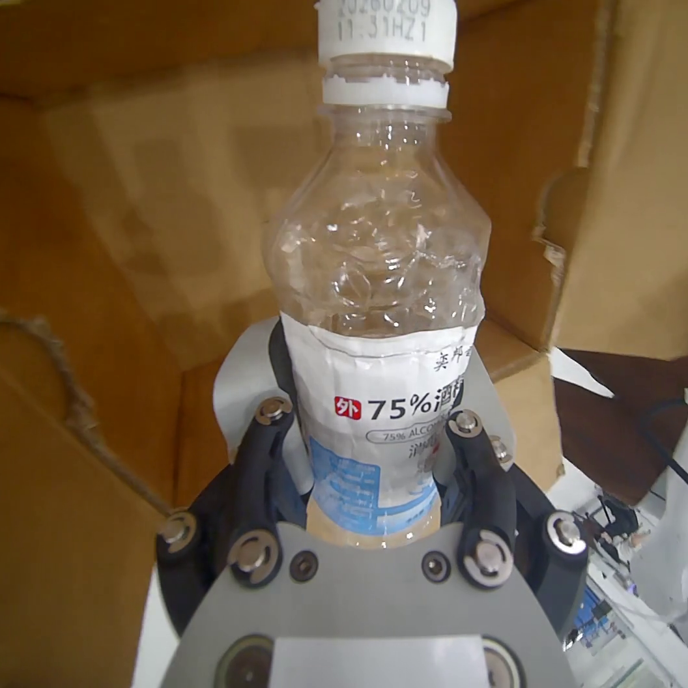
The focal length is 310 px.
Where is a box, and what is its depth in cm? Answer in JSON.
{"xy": [98, 196], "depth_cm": 19.6}
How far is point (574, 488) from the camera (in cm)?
367.6
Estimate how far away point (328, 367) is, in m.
0.09
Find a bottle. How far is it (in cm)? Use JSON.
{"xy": [379, 313], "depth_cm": 7.7}
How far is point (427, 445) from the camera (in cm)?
10.3
